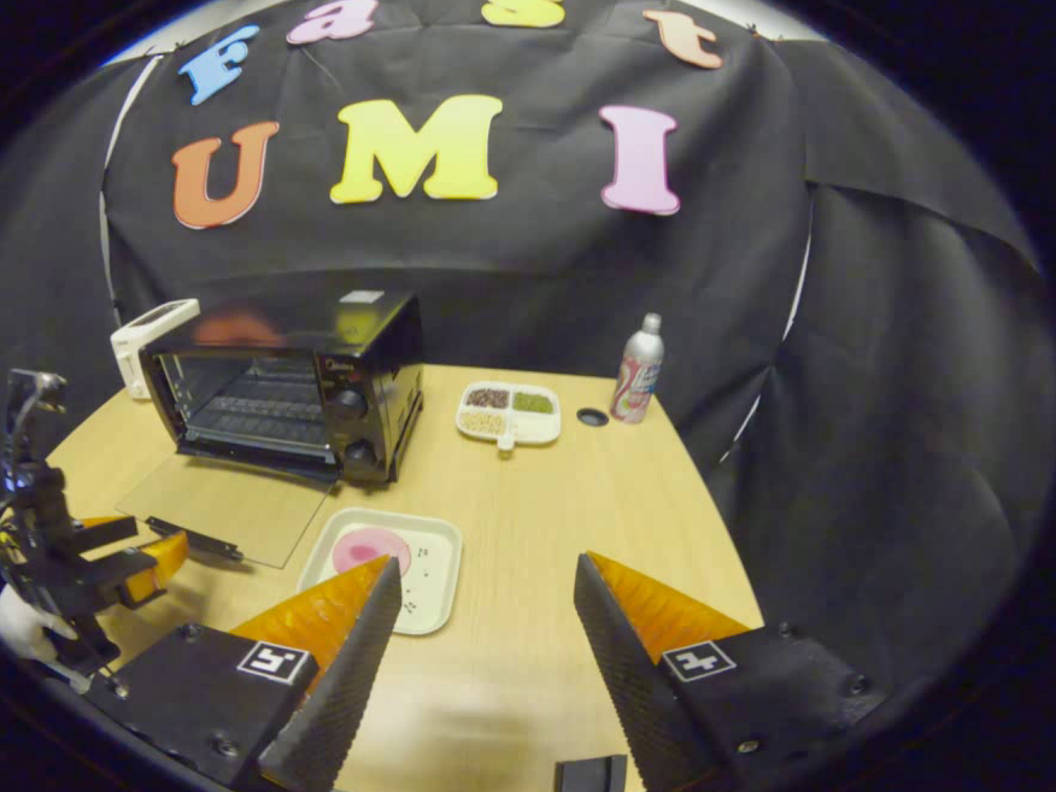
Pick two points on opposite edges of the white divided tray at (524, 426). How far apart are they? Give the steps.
Real span ~ 16.1 cm
Edge pixels: (455, 411), (561, 422)
Apparent span = sqrt((561 - 455)**2 + (422 - 411)**2) = 107 px
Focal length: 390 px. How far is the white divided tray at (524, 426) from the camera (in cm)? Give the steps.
Distance = focal length * real span / apparent span = 390 * 16.1 / 107 = 58.7 cm
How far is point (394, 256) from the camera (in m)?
0.707
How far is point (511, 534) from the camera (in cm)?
39.4
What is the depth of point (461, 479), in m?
0.472
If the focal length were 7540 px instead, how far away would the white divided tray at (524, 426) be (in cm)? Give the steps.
Distance = focal length * real span / apparent span = 7540 * 16.1 / 107 = 1134.5 cm
